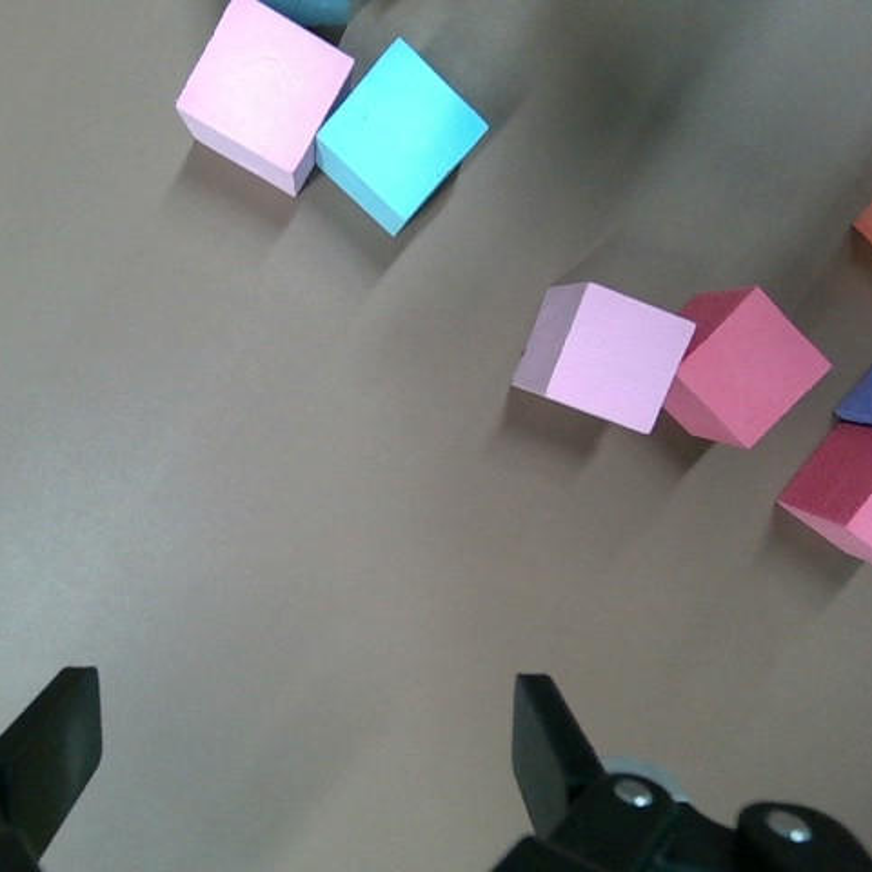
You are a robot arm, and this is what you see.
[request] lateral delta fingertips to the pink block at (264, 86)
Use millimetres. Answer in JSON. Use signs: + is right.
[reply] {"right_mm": -31}
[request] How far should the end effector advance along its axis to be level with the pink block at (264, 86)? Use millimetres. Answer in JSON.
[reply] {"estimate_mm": 182}
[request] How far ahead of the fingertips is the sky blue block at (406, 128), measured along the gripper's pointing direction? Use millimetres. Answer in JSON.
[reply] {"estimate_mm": 184}
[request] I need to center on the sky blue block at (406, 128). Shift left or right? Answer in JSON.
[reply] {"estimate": "right"}
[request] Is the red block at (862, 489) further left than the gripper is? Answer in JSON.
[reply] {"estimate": false}
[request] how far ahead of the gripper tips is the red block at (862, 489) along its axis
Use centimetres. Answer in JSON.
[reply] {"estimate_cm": 21.4}
